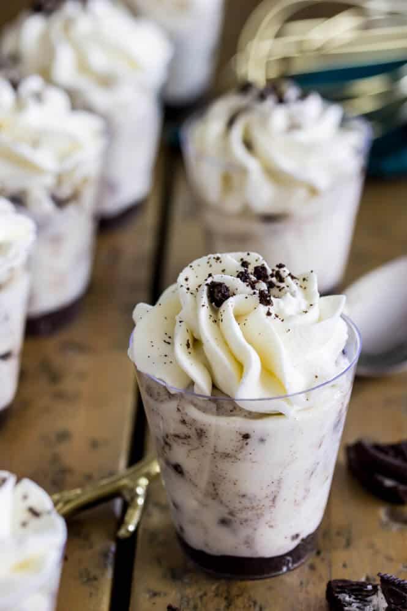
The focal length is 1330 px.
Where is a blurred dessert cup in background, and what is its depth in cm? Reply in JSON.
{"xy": [280, 176], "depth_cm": 38.6}
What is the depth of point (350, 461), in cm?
33.7
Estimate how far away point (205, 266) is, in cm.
29.7
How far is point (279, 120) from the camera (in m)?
0.394
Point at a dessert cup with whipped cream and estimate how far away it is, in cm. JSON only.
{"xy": [244, 407], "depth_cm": 27.1}
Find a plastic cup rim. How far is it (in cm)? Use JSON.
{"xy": [278, 397], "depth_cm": 26.9}
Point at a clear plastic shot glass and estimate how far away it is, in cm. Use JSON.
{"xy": [248, 469], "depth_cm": 28.0}
